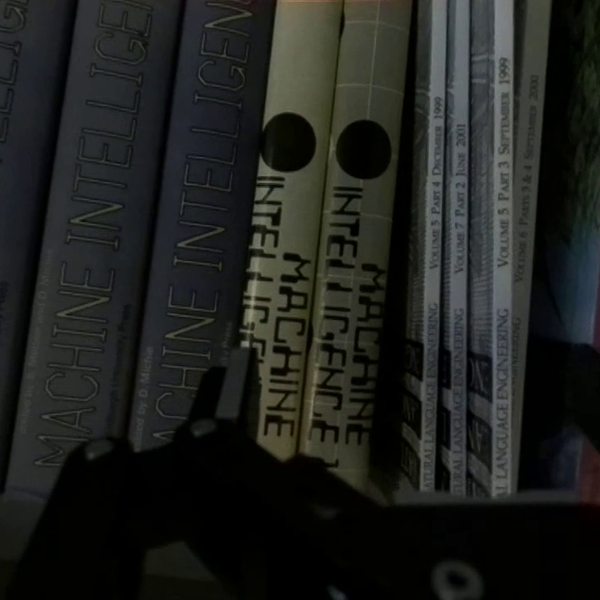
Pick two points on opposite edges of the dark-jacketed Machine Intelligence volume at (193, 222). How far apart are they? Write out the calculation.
True size: about 3.6 cm
Edge pixels: (158, 218), (249, 230)
Apparent size = sqrt((249 - 158)^2 + (230 - 218)^2) = 92 px
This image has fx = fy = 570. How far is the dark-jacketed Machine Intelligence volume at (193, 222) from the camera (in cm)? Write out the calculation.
Depth = focal length * true size / apparent size = 570 * 3.6 / 92 = 22.3 cm
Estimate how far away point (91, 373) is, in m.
0.217
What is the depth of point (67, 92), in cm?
21.5
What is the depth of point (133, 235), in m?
0.220
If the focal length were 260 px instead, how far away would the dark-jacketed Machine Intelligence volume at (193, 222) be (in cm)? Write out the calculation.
Depth = focal length * true size / apparent size = 260 * 3.6 / 92 = 10.2 cm
